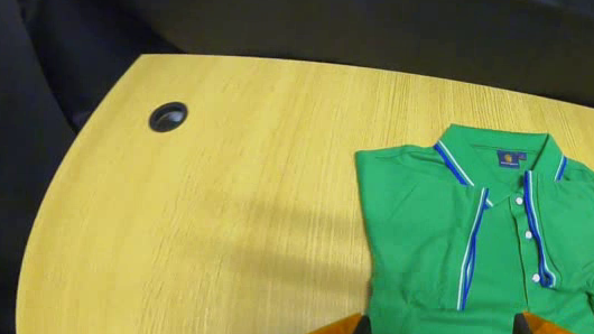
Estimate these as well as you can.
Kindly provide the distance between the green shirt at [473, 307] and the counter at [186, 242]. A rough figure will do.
Around 27 cm.
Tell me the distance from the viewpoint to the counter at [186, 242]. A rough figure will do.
Around 33 cm.
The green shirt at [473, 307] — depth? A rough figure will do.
Around 25 cm.
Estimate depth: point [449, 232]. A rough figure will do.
Around 30 cm.
